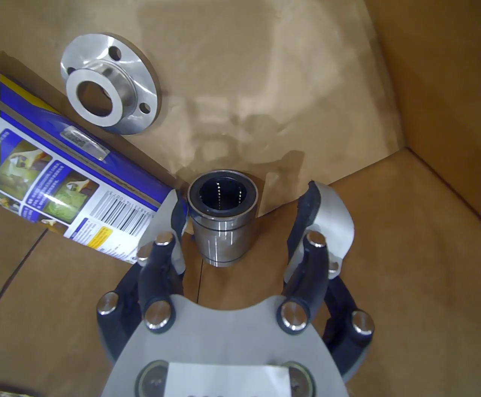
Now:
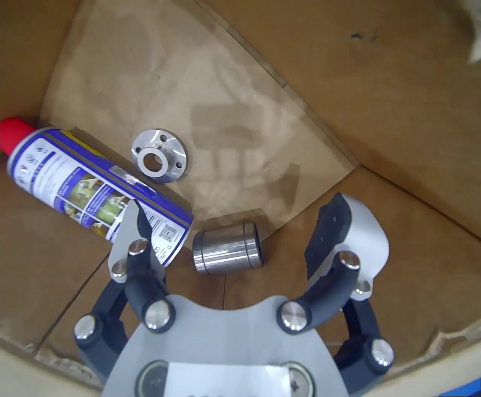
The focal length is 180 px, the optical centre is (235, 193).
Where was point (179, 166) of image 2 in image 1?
[146, 110]
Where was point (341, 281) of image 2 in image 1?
on the gripper
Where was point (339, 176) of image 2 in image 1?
[375, 156]
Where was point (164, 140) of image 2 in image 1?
[116, 57]
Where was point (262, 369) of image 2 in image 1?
on the gripper
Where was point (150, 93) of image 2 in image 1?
out of view
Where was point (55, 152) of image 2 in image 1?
out of view
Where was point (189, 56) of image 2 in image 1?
out of view
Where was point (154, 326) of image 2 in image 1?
on the gripper
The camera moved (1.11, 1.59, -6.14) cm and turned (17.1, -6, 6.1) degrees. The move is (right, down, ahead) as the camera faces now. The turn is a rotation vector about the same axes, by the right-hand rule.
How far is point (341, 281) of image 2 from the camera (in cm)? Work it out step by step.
In image 1: it moves with the camera, so can't triangulate
Estimated depth: about 6.5 cm
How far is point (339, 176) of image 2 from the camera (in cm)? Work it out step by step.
In image 1: (375, 156)
Lens distortion: too large to triangulate
Estimated depth: about 18.7 cm
